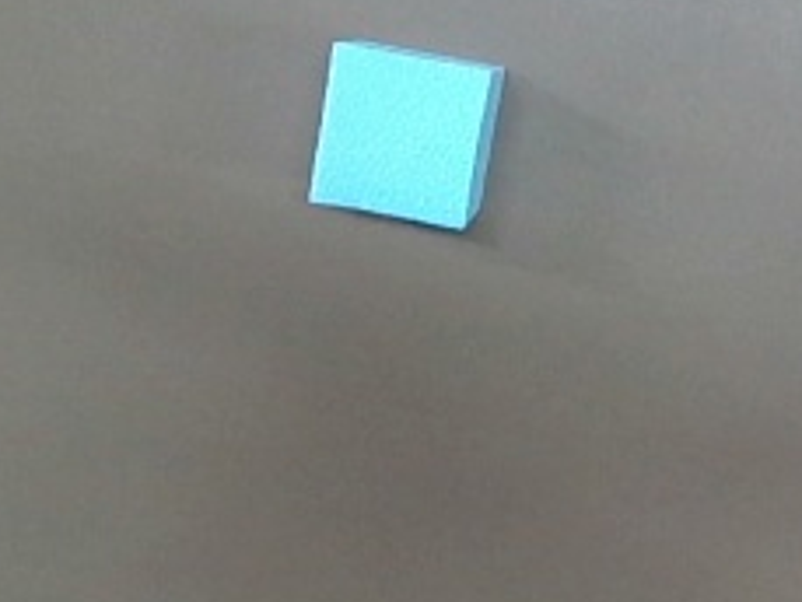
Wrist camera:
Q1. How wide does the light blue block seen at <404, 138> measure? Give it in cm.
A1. 6.4 cm

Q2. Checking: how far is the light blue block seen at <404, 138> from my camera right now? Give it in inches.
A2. 19.6 in

